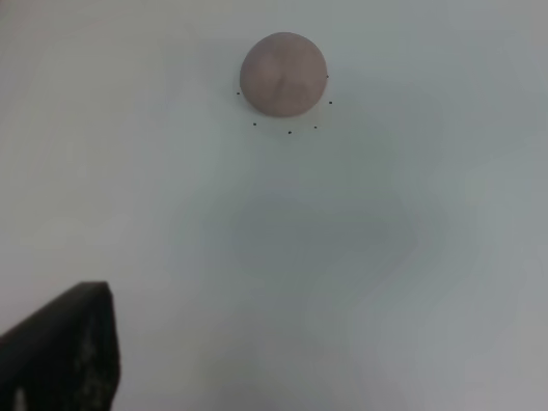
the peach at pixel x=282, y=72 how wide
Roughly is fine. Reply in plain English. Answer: The estimated width of the peach at pixel x=282, y=72 is 3 inches.
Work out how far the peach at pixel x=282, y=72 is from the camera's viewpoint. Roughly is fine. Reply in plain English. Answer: The distance between the lens and the peach at pixel x=282, y=72 is 18 inches.
